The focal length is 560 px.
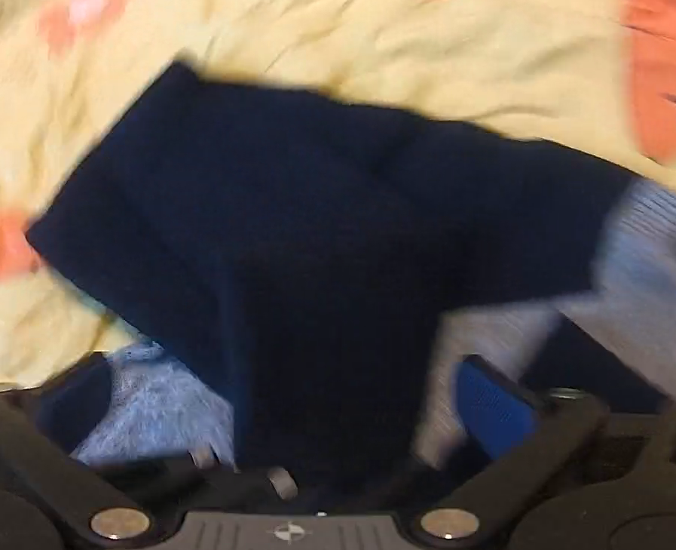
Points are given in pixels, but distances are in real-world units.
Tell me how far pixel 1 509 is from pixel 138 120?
261mm

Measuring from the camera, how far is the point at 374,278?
0.214 metres

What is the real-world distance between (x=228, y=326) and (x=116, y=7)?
0.274 metres

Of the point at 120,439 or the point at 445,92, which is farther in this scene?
the point at 445,92

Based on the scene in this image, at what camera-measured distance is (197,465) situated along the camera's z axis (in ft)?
0.549

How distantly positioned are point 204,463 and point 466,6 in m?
0.262

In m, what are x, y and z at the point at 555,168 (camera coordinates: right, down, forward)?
(0.099, -0.046, 0.238)

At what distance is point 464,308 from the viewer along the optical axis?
0.220 metres

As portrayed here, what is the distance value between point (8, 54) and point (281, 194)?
27.7cm

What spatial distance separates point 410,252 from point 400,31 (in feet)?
0.449

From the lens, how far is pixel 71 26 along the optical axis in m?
0.348

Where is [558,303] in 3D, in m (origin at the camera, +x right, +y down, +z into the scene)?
(0.090, 0.013, 0.216)

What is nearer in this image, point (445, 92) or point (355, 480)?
point (355, 480)

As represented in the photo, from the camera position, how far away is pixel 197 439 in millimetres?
210

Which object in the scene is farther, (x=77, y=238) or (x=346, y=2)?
(x=346, y=2)

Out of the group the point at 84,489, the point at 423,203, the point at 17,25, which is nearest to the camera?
the point at 84,489

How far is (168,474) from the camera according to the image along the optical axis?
0.531 ft

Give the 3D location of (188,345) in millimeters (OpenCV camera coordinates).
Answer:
(-60, 29, 219)

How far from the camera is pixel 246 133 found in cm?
26.5

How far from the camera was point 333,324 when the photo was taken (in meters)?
0.208

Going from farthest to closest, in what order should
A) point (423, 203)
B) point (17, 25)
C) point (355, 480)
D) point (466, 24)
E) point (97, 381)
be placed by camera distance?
point (17, 25) → point (466, 24) → point (423, 203) → point (355, 480) → point (97, 381)

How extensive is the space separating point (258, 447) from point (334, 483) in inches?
1.19

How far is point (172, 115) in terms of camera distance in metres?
0.276
